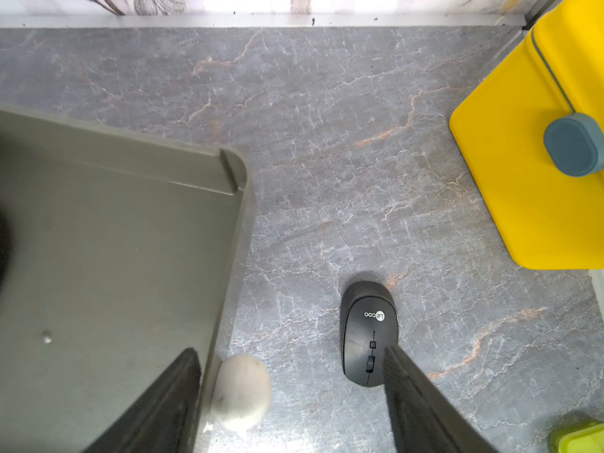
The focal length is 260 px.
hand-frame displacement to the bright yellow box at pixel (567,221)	right by 26.6 cm / down by 2.2 cm / forward by 15.7 cm
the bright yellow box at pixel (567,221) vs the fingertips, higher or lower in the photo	higher
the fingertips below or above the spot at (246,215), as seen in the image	below
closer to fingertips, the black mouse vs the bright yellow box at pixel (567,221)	black mouse
